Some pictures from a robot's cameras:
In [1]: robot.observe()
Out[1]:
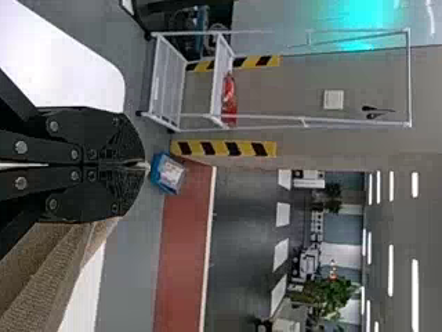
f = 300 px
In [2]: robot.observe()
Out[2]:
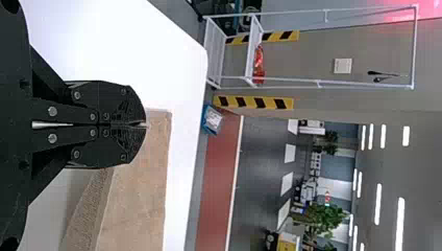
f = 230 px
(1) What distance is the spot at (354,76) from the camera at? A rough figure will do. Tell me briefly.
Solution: The camera depth at the spot at (354,76) is 6 ft.
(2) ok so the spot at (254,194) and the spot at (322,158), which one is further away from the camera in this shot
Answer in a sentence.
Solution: Of the two, the spot at (254,194) and the spot at (322,158), the farther is the spot at (322,158).
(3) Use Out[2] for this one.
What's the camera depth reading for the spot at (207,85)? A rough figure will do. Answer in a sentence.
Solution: Measured from the camera, the spot at (207,85) is 7 ft away.
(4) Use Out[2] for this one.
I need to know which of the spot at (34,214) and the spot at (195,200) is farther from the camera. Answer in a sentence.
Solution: Comparing how far the spot at (34,214) and the spot at (195,200) are from the camera, the farther is the spot at (195,200).
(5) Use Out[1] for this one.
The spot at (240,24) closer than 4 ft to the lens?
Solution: no
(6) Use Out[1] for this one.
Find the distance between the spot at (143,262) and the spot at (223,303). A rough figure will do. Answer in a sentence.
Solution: A string stretched from the spot at (143,262) to the spot at (223,303) would measure 6 ft.
